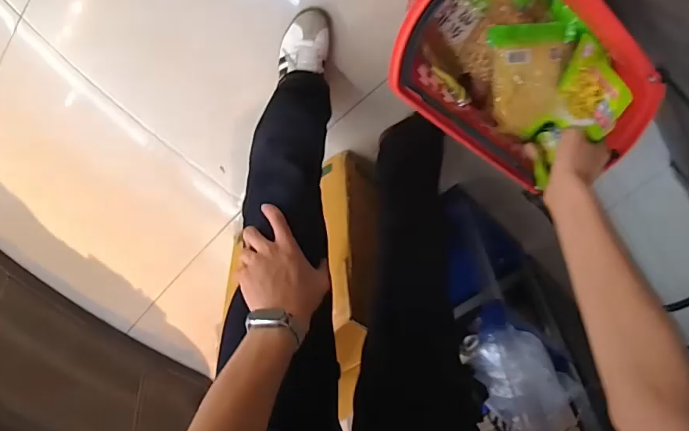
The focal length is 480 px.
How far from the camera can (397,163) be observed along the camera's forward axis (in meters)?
1.03

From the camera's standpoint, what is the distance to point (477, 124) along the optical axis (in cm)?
79.9

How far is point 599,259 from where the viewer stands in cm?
40.6

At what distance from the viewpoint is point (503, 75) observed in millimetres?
755

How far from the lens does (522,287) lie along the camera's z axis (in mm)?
1337

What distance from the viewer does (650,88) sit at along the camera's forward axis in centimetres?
68.6

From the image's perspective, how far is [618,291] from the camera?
0.37 m

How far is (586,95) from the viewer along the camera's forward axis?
561 millimetres

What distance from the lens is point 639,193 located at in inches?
50.17

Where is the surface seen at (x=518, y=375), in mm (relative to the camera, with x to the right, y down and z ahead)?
(329, 323, 867)
